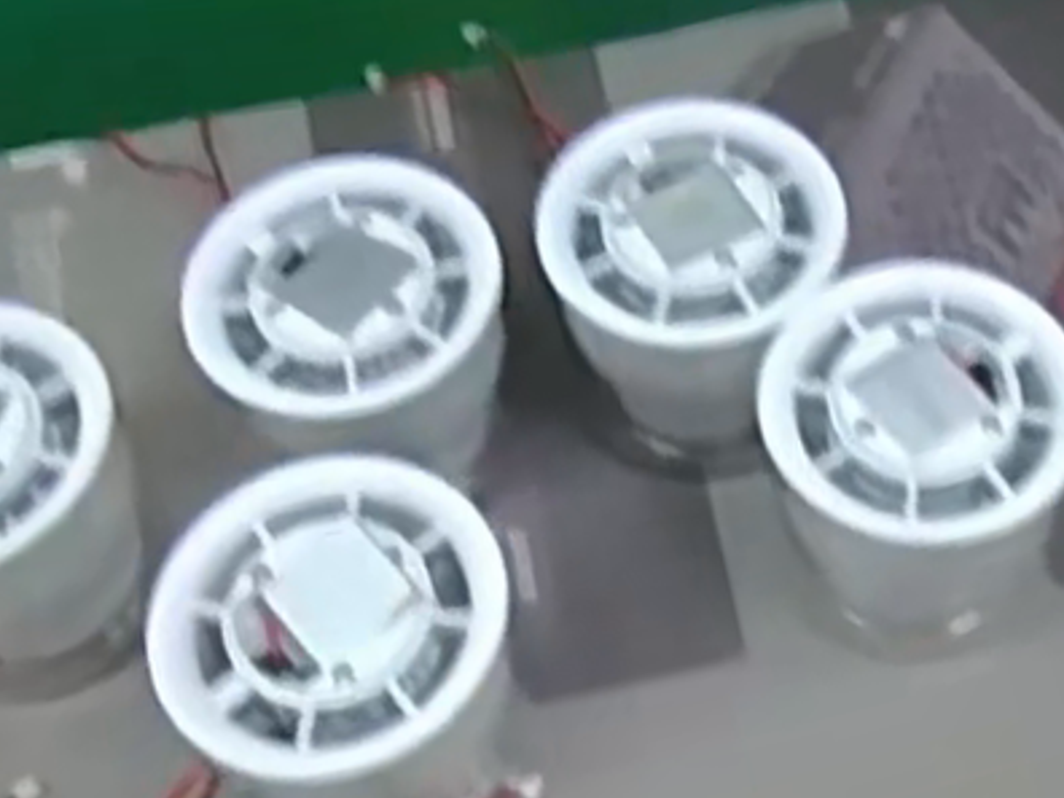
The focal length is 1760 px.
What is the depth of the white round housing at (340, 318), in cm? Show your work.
Endpoints: (340, 154), (340, 451)
True size ≈ 5.9 cm
Size in the image = 451 - 154 = 297 px
Distance = focal length * true size / size in the image = 1760 * 5.9 / 297 = 35.0 cm
